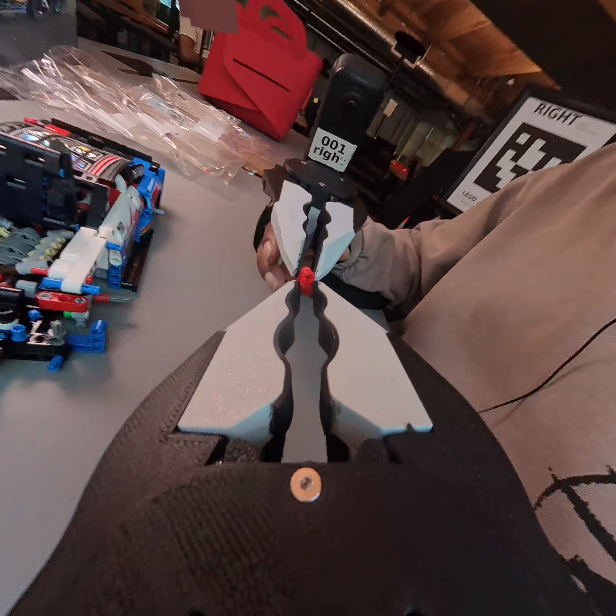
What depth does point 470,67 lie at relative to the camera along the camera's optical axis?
464.4 cm

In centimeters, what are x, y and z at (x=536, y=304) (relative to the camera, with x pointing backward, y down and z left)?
(-22.7, -0.3, -20.0)

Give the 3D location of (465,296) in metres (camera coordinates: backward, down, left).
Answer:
(-0.289, -0.013, -0.176)

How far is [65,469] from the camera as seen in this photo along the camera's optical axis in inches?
4.90

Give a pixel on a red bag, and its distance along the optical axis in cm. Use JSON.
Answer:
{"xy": [260, 66], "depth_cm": 76.7}

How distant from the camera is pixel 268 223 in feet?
0.689

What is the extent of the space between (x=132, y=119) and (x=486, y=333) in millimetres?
560

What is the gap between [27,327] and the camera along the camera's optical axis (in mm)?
149

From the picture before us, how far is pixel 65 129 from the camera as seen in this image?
0.265 meters

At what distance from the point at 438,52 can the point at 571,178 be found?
6.580 meters

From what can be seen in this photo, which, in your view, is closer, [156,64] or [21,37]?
[21,37]

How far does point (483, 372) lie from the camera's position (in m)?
0.236

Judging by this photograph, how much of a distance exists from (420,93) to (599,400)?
21.664 ft

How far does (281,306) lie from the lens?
110 mm

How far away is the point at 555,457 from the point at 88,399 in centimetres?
29.9

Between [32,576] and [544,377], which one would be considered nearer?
[32,576]

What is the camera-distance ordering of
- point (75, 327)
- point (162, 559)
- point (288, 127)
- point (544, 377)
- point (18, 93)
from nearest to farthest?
point (162, 559) < point (75, 327) < point (544, 377) < point (18, 93) < point (288, 127)

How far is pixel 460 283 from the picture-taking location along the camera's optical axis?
1.013 feet

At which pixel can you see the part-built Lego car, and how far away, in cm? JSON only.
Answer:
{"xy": [83, 216], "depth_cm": 18.5}

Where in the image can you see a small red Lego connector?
[306,281]
